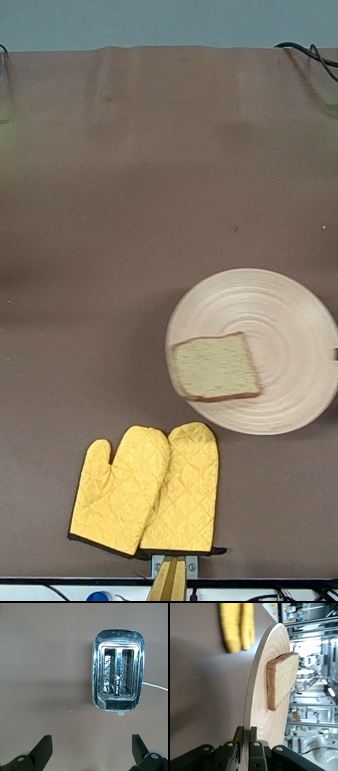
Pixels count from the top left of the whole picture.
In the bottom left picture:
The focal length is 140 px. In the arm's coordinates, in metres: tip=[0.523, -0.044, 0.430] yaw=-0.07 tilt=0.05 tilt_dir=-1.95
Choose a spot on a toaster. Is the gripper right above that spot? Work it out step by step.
Toaster: at (117, 673)
Where the gripper would land: (97, 693)
Offset right in the picture ≈ 0.061 m
Offset up in the picture ≈ 0.061 m
Picture right, in the arm's axes = (cos(yaw), sin(yaw)) = (cos(-0.07), sin(-0.07)) = (0.998, -0.070)
Picture up, in the arm's axes = (-sin(yaw), cos(yaw)) = (0.070, 0.998)
Move = offset right × picture right + offset up × picture up = 0.061 × (0.998, -0.070) + 0.061 × (0.070, 0.998) = (0.065, 0.057) m
New position = tip + move = (0.523, -0.044) + (0.065, 0.057) = (0.588, 0.013) m
Distance to move = √(0.065² + 0.057²) = 0.086 m
Lined up (within 0.02 m)? 0.086 ≥ 0.02, so no
